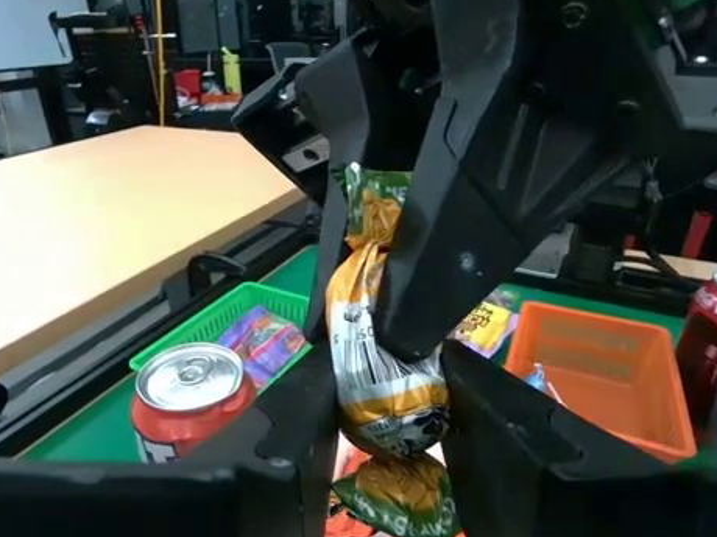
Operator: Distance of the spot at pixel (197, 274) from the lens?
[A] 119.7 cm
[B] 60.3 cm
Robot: [B] 60.3 cm
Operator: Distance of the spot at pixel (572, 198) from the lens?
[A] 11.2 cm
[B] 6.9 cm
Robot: [A] 11.2 cm
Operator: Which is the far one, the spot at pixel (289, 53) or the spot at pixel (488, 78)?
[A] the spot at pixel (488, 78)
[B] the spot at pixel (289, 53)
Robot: [B] the spot at pixel (289, 53)
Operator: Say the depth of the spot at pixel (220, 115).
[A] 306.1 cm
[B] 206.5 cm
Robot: [B] 206.5 cm
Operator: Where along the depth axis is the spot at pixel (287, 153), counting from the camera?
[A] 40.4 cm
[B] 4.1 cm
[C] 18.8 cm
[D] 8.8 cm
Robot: [C] 18.8 cm
